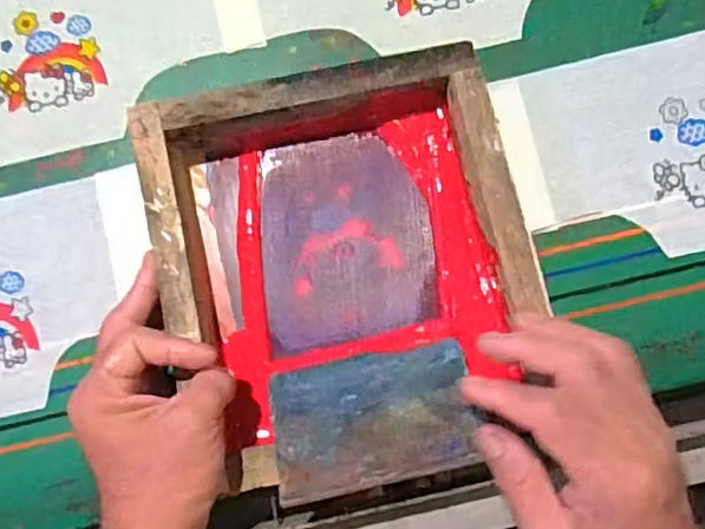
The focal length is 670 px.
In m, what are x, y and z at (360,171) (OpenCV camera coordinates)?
(0.006, -0.066, 0.478)

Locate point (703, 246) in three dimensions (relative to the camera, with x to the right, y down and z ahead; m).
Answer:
(0.239, -0.012, 0.463)

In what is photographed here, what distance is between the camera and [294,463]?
1.250ft

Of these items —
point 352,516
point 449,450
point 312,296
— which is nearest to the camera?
point 449,450

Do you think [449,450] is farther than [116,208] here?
No

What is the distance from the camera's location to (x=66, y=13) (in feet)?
1.65

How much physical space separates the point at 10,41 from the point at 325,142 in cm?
25.1

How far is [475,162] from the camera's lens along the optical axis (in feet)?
1.41

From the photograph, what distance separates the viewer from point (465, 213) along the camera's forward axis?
46.5 centimetres

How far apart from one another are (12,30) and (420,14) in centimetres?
30.5

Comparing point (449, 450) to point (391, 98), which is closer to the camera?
point (449, 450)

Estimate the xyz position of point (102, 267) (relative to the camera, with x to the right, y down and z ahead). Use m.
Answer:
(-0.177, 0.002, 0.470)

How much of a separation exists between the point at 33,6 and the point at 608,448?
494mm

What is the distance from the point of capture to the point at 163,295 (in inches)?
16.48

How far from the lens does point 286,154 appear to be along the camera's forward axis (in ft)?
1.56

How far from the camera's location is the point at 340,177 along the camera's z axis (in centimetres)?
47.8

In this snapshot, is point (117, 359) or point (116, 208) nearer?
point (117, 359)

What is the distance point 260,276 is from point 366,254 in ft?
0.25

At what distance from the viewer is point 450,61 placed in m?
0.45

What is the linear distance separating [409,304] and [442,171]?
0.314ft

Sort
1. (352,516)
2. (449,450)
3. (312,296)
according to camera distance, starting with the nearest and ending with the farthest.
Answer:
(449,450), (352,516), (312,296)

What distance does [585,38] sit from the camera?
485 millimetres

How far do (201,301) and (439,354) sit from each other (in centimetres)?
16.5
